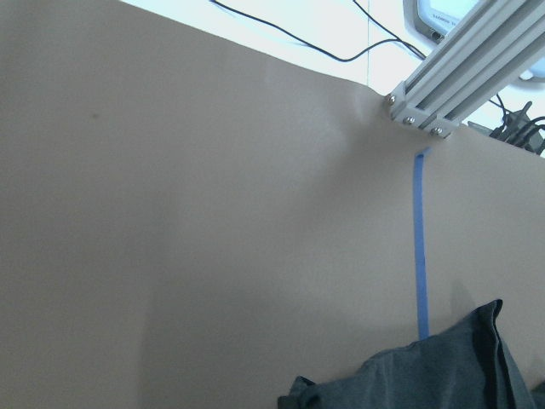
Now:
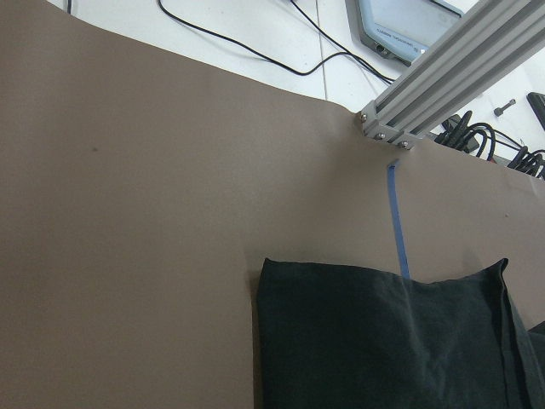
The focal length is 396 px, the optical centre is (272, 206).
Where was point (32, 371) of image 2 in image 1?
out of view
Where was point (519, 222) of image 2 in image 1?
out of view
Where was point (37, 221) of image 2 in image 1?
out of view
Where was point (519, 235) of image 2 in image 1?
out of view
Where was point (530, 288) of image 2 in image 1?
out of view
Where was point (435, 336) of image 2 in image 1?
out of view
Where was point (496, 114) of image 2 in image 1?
out of view
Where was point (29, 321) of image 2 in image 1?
out of view
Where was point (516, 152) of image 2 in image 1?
out of view
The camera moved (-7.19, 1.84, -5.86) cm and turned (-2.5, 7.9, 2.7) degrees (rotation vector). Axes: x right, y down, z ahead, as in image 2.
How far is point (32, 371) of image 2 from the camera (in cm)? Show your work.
Same point in image 1: out of view, so can't triangulate
Depth ≈ 21.3 cm
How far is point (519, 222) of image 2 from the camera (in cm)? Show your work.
Same point in image 1: out of view, so can't triangulate
Depth ≈ 49.0 cm
